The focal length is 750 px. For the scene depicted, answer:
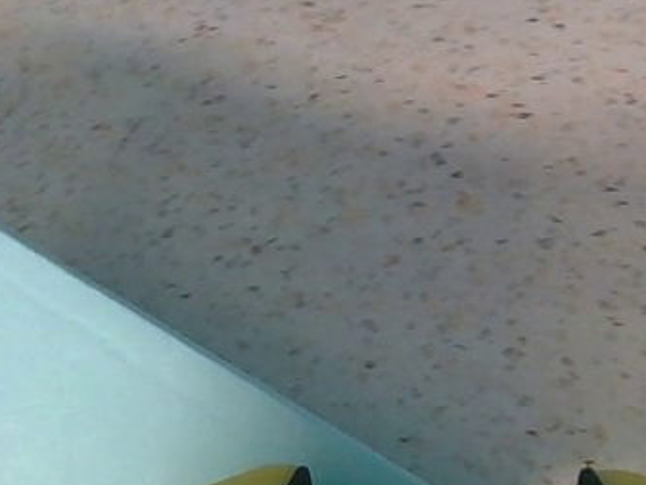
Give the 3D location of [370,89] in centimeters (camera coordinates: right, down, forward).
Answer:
(1.5, -4.7, 22.9)

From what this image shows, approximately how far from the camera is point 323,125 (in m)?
0.230

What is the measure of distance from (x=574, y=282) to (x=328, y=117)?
0.291 ft

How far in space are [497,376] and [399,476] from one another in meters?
0.103

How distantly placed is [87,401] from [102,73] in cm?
17.1

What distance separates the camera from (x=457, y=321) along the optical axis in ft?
0.658

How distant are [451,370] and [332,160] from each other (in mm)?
72

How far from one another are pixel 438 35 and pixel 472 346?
97 millimetres

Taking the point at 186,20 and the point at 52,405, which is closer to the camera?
the point at 52,405

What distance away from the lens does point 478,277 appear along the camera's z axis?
0.203 m

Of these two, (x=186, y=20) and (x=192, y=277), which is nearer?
(x=192, y=277)

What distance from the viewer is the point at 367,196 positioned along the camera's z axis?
219 millimetres

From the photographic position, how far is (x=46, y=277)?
12.0 centimetres

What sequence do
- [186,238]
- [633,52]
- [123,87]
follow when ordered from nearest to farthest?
[633,52]
[186,238]
[123,87]

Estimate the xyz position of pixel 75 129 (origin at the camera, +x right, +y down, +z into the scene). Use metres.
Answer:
(-0.078, -0.037, 0.255)

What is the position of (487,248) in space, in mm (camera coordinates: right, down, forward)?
(46, 2, 204)

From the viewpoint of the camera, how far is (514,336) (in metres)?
0.195

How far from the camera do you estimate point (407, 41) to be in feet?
0.756

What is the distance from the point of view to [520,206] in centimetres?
20.5

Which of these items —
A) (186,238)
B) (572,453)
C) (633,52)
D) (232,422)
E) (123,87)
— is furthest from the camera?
(123,87)

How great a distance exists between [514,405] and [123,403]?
11.3 cm

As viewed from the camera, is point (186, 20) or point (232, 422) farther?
point (186, 20)

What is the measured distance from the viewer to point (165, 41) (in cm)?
25.6
